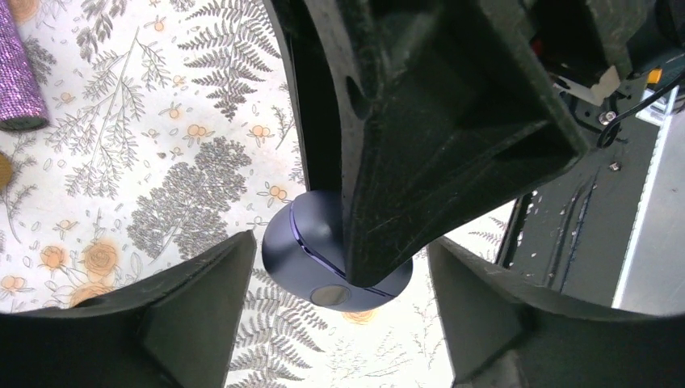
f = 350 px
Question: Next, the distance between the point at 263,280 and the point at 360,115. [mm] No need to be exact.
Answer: About 282 mm apart.

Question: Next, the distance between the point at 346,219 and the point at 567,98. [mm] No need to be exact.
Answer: About 383 mm apart.

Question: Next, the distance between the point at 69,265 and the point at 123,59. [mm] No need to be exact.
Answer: About 195 mm apart.

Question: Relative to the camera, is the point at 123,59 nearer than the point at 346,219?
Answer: No.

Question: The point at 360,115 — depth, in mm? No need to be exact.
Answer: That's 67 mm.

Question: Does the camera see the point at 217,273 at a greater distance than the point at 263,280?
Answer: No.

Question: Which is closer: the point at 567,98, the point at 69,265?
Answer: Should be the point at 69,265.

